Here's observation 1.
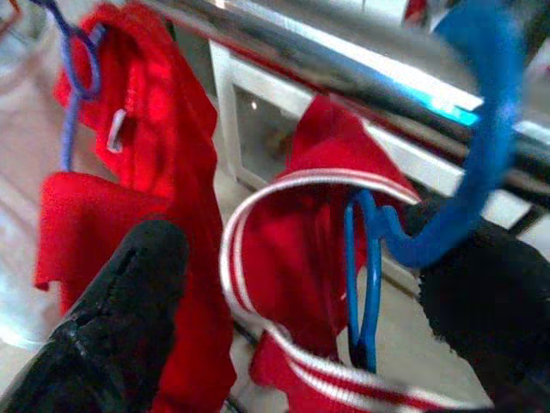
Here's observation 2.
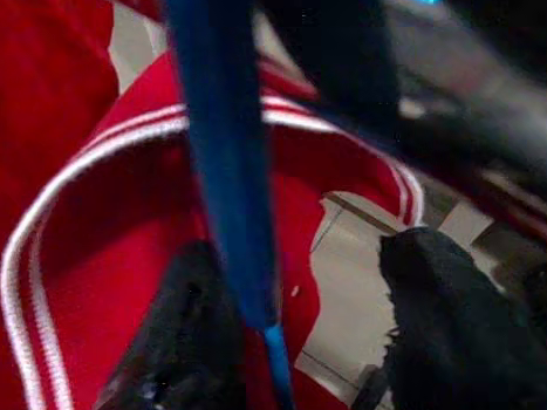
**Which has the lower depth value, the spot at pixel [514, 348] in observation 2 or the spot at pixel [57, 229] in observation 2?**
The spot at pixel [514, 348] in observation 2.

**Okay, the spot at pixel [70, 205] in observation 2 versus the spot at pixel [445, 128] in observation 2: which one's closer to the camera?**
The spot at pixel [445, 128] in observation 2.

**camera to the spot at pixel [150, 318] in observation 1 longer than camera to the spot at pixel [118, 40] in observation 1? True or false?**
False.

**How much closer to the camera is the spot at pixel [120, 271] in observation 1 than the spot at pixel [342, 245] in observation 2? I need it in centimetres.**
72.4 cm.

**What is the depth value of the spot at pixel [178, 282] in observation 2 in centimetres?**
Approximately 7.6 cm.

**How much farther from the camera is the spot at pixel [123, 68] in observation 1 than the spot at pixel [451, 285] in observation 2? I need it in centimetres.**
19.3 cm.

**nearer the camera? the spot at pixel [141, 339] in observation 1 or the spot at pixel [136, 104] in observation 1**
The spot at pixel [141, 339] in observation 1.

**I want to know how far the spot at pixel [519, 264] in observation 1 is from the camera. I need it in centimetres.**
Approximately 6.8 cm.

